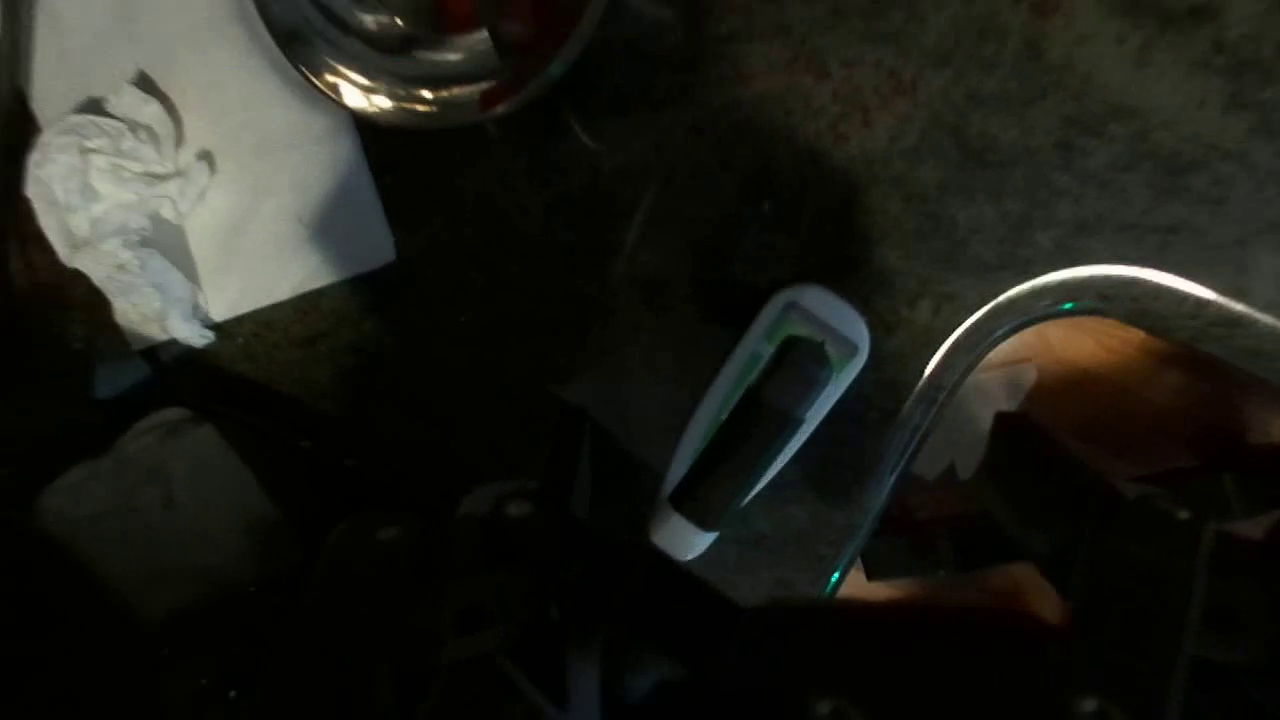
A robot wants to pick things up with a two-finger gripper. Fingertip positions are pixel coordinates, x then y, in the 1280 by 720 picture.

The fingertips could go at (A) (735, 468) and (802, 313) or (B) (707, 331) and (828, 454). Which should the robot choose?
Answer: B

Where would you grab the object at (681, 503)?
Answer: [[691, 360], [813, 466]]

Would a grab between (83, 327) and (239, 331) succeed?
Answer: No

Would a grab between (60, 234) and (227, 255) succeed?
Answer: Yes

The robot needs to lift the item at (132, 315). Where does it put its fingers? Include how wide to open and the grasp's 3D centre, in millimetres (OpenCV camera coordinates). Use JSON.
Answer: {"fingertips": [[84, 278], [221, 199]], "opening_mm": 85, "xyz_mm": [-217, -54, 322]}

